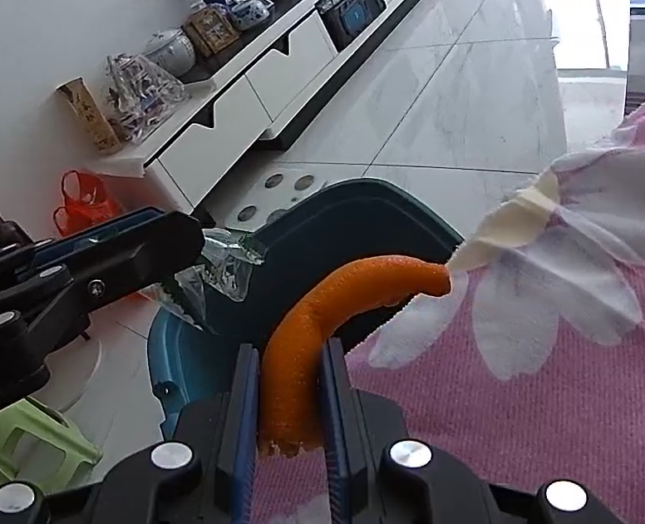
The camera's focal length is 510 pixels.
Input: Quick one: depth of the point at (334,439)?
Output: 3.3 in.
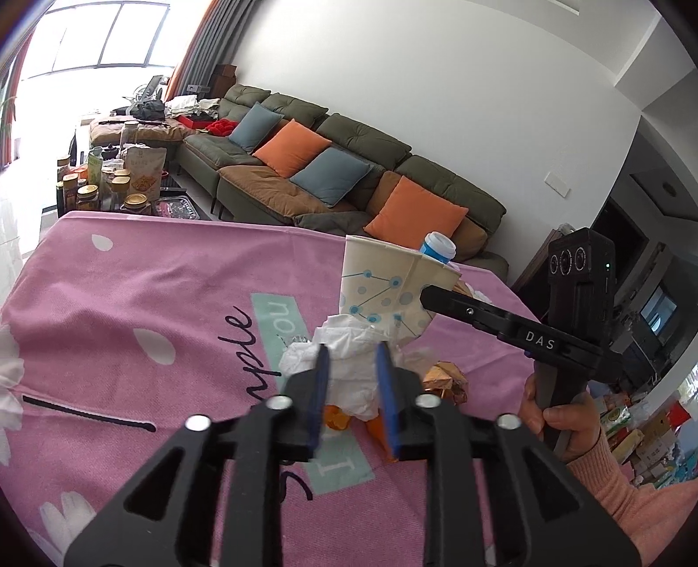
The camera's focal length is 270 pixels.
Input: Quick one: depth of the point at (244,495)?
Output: 1.7 in.
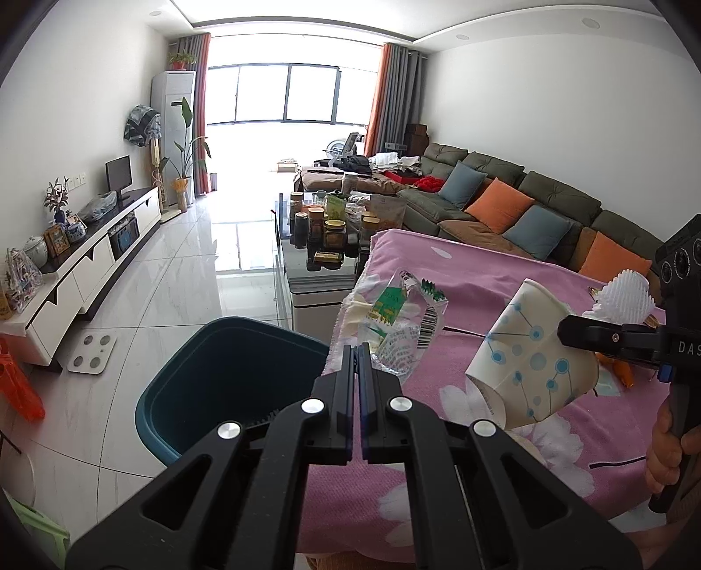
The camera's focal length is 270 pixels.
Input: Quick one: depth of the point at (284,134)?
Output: 163.9 in.
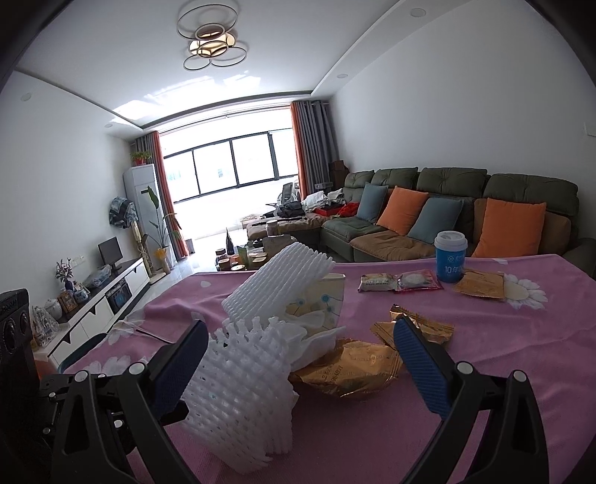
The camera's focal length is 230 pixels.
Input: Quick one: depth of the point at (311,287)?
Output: 9.2 in.
